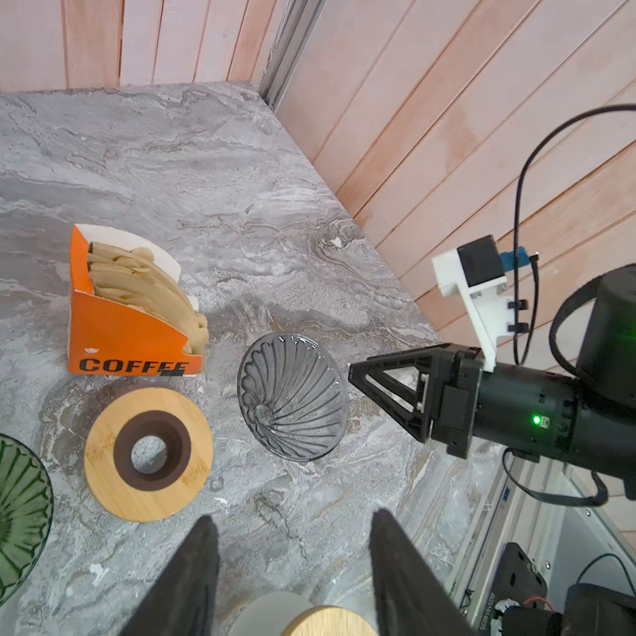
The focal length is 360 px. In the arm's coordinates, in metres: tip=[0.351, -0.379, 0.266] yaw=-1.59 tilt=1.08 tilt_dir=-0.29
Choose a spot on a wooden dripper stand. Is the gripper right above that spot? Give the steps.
Wooden dripper stand: at (153, 504)
Spot straight below the gripper: (149, 553)
Gap right in the picture: about -0.007 m
Gap up in the picture: about 0.031 m
Picture right, in the arm's axes = (cos(yaw), sin(yaw)) = (cos(-1.59), sin(-1.59)) = (-0.019, -1.000)
Picture up, in the arm's axes = (-sin(yaw), cos(yaw)) = (1.000, -0.019)
Move = gap right * picture right + gap up * picture up = -0.007 * (-0.019, -1.000) + 0.031 * (1.000, -0.019) = (0.031, 0.006) m
Goal = tip + move = (0.351, -0.379) + (0.031, 0.006) = (0.382, -0.373) m
Length of the move = sqrt(0.031^2 + 0.006^2) = 0.032 m
Lined up (within 0.02 m)? 0.032 >= 0.02, so no
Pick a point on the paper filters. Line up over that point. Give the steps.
Paper filters: at (135, 286)
Spot straight below the gripper: (149, 553)
Gap right in the picture: about -0.055 m
Gap up in the picture: about 0.166 m
Picture right, in the arm's axes = (cos(yaw), sin(yaw)) = (cos(-1.59), sin(-1.59)) = (-0.019, -1.000)
Picture up, in the arm's axes = (-sin(yaw), cos(yaw)) = (1.000, -0.019)
Move = gap right * picture right + gap up * picture up = -0.055 * (-0.019, -1.000) + 0.166 * (1.000, -0.019) = (0.167, 0.052) m
Goal = tip + move = (0.351, -0.379) + (0.167, 0.052) = (0.518, -0.327) m
Length of the move = sqrt(0.167^2 + 0.052^2) = 0.175 m
Lined up already (within 0.02 m)? 0.175 >= 0.02, so no
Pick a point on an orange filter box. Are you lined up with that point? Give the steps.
Orange filter box: at (120, 335)
Spot straight below the gripper: (149, 553)
Gap right in the picture: about -0.058 m
Gap up in the picture: about 0.133 m
Picture right, in the arm's axes = (cos(yaw), sin(yaw)) = (cos(-1.59), sin(-1.59)) = (-0.019, -1.000)
Picture up, in the arm's axes = (-sin(yaw), cos(yaw)) = (1.000, -0.019)
Move = gap right * picture right + gap up * picture up = -0.058 * (-0.019, -1.000) + 0.133 * (1.000, -0.019) = (0.134, 0.055) m
Goal = tip + move = (0.351, -0.379) + (0.134, 0.055) = (0.485, -0.324) m
Length of the move = sqrt(0.134^2 + 0.055^2) = 0.145 m
Lined up (within 0.02 m)? 0.145 >= 0.02, so no
